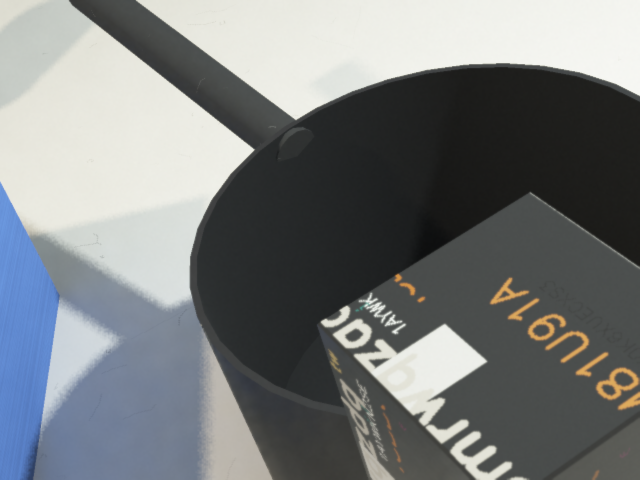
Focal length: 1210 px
| point (509, 425) depth from viewpoint (mm) | 254 |
| point (577, 403) distance from lens (mm) | 254 |
| point (260, 287) / point (539, 115) distance (mm) | 145 |
